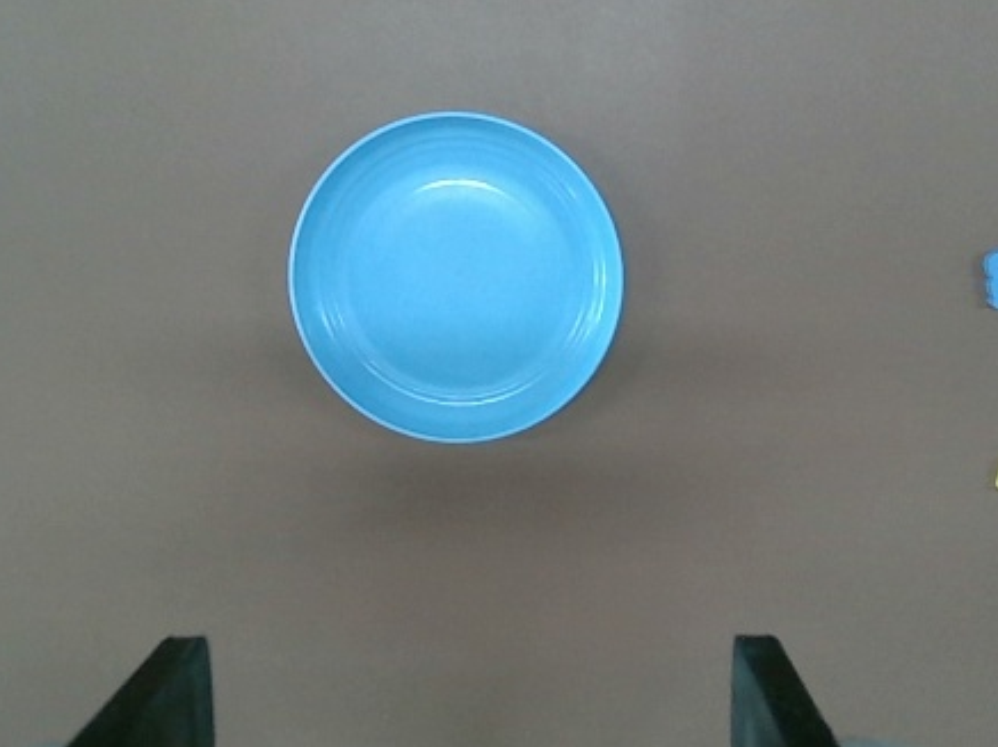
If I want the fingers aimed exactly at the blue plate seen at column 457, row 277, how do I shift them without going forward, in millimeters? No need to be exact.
left: 34 millimetres, then up: 55 millimetres
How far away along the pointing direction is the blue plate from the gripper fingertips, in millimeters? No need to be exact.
384 millimetres
